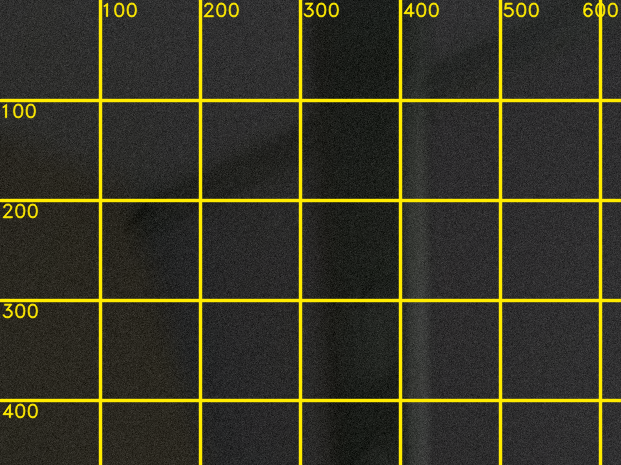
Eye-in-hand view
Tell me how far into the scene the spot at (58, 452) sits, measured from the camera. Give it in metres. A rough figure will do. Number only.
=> 0.60
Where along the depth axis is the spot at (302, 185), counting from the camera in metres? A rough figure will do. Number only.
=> 0.90
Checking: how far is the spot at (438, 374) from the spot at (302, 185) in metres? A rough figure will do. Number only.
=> 0.27
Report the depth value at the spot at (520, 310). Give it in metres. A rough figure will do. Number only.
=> 0.79
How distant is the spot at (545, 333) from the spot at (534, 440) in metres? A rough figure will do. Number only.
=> 0.11
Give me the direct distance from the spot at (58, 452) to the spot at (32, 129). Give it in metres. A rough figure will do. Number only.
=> 0.30
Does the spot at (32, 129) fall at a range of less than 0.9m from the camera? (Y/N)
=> Y
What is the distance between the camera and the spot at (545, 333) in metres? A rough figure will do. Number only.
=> 0.77
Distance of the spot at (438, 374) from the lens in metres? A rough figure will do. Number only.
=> 0.80
